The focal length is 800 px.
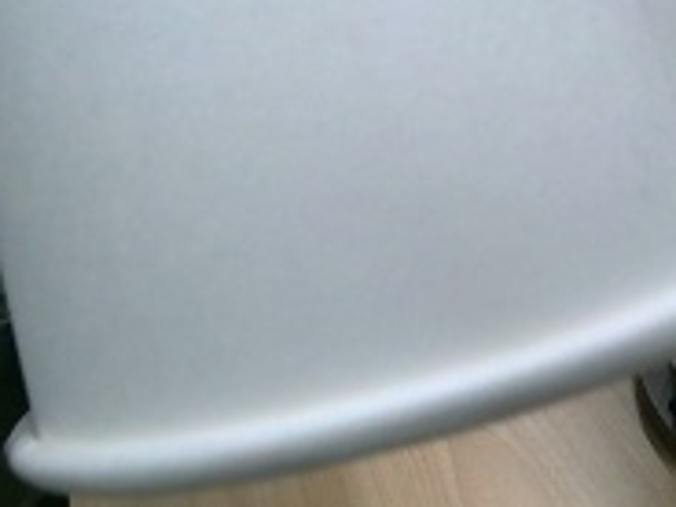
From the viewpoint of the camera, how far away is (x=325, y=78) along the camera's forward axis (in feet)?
0.15

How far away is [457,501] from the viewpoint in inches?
9.16

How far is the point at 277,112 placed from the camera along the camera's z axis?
0.05 m

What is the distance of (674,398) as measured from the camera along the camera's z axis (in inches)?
8.86

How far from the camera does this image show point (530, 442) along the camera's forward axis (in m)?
0.24

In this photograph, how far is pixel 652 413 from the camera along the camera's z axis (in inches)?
9.27

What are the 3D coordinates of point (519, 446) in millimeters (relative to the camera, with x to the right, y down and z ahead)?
(55, 59, 241)

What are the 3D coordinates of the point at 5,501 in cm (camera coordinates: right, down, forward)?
(-3.0, 2.3, 7.2)

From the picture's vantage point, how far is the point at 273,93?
4.7 cm

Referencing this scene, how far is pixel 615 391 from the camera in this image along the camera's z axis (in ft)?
0.81

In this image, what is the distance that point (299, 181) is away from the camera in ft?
0.15
